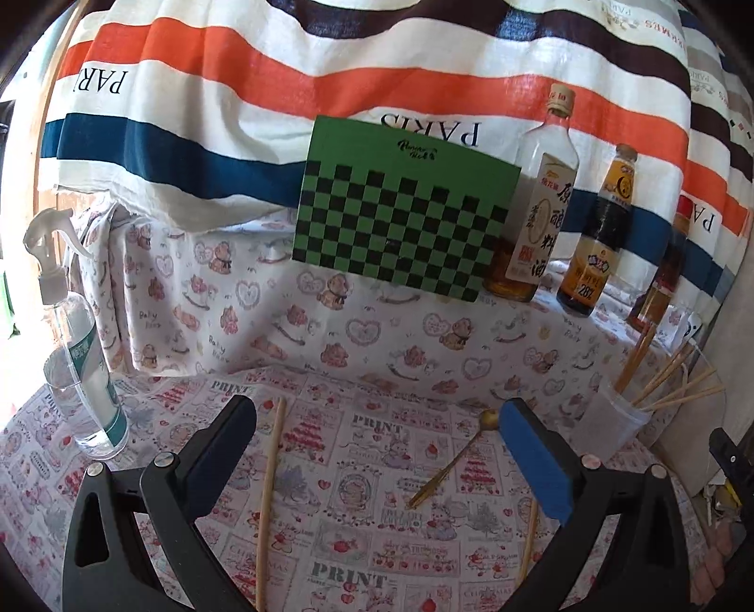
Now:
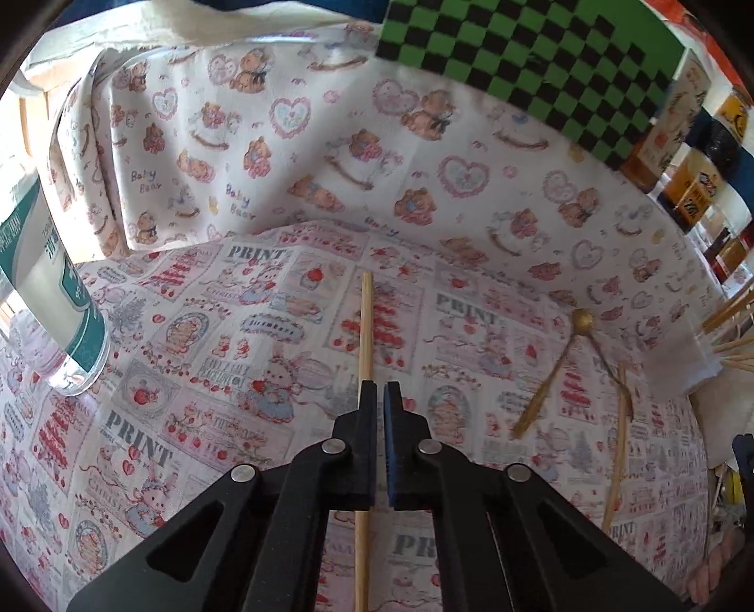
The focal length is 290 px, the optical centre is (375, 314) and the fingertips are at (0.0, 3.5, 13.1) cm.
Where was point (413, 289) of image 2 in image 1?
[335, 413]
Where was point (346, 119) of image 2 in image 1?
[282, 298]
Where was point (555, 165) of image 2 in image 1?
[428, 309]
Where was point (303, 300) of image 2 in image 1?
[260, 420]
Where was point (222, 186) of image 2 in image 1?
[206, 336]
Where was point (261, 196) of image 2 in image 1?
[233, 347]
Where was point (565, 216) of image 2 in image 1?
[447, 344]
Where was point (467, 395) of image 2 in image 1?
[370, 480]
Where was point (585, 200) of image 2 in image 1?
[460, 328]
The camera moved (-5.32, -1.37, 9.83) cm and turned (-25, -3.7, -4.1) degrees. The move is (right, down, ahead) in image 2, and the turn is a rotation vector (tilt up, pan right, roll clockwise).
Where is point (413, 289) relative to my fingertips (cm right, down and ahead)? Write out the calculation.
Match in image 1: (335, 413)
Lens distortion: small
Without the rotation = (335, 413) rotated by (25, 3.7, 4.1) degrees = (353, 280)
Disparity in x = 353 − 413 = -60 px
Pixels from centre = 353 − 375 = -22 px
Depth = (focal length × move right − pixels from centre × move ahead) / disparity = (290 × (-5.32) − (-22) × 9.83) / (-60) = (-1542.8 − (-216.26)) / (-60) = -1326.54 / (-60) = 22.1 cm
Right of the camera = (x − centre x) × depth / focal length = (413 − 375) × 22.1 / 290 = 2.9 cm
Down from the camera = (y − centre y) × depth / focal length = (289 − 314) × 22.1 / 290 = -1.9 cm
Offset = (right, down, depth) − fingertips = (2.9, -1.9, 22.1) − (0.0, 3.5, 13.1) = (2.9, -5.4, 9.0) cm
Between the fingers? no
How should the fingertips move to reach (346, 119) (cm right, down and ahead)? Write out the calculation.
Match in image 1: (282, 298)
Lens distortion: large, but it mostly cancels out here
Without the rotation = (282, 298) rotated by (25, 3.7, 4.1) degrees = (298, 153)
Disparity in x = 298 − 346 = -48 px
Pixels from centre = 298 − 375 = -77 px
Depth = (focal length × move right − pixels from centre × move ahead) / disparity = (290 × (-5.32) − (-77) × 9.83) / (-48) = (-1542.8 − (-756.91)) / (-48) = -785.89 / (-48) = 16.4 cm
Right of the camera ≈ -2.0 cm
Down from the camera ≈ -13.3 cm
Offset = (right, down, depth) − fingertips = (-2.0, -13.3, 16.4) − (0.0, 3.5, 13.1) = (-2.0, -16.8, 3.3) cm
Between the fingers? no
